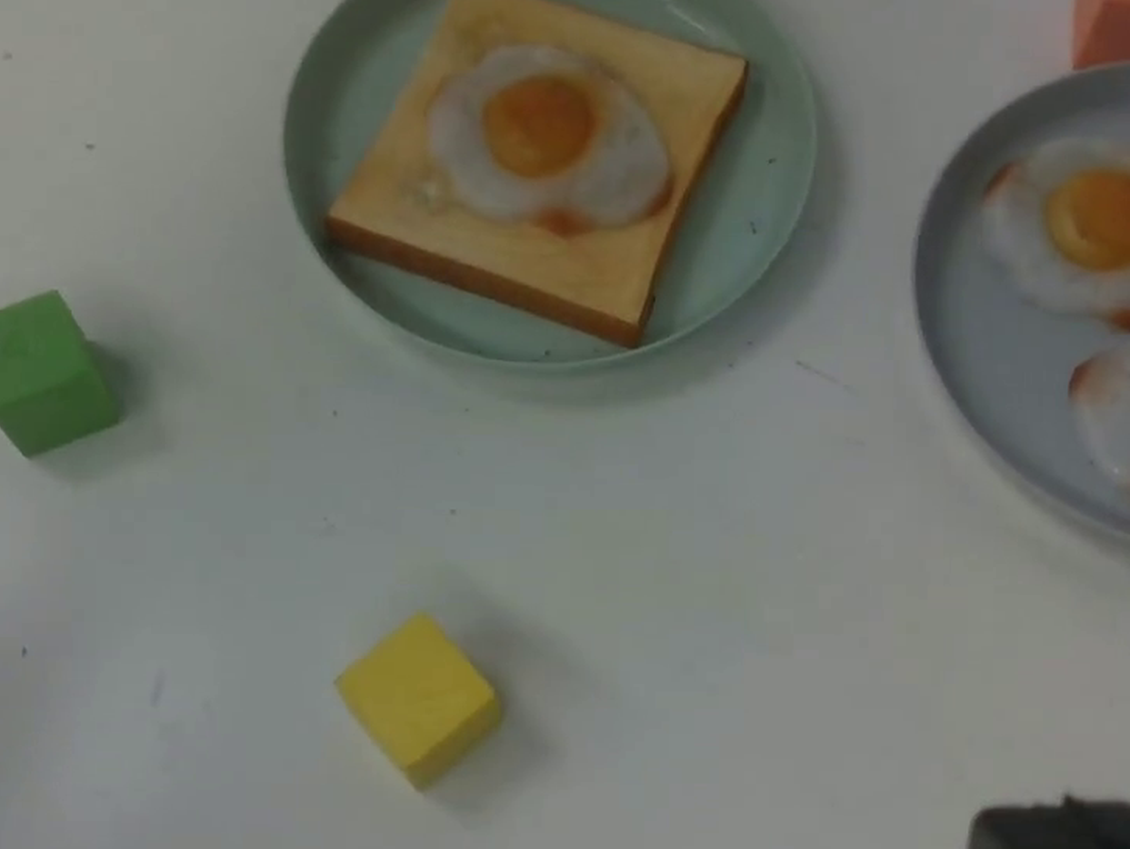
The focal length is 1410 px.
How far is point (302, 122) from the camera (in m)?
0.531
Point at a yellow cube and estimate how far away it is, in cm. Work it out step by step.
Pixel: (419, 698)
Edges: (373, 644), (465, 752)
Apparent size = sqrt((465 - 373)**2 + (752 - 644)**2) = 142 px
Real size ~ 4.4 cm
Depth = focal length * real size / apparent size = 1410 * 4.4 / 142 = 43.7 cm
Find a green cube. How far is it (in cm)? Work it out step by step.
Pixel: (38, 369)
Edges: (12, 306), (68, 443)
Apparent size = sqrt((68 - 12)**2 + (443 - 306)**2) = 148 px
Real size ~ 5.0 cm
Depth = focal length * real size / apparent size = 1410 * 5.0 / 148 = 47.6 cm
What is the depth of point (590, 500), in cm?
49.3
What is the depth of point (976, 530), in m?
0.488
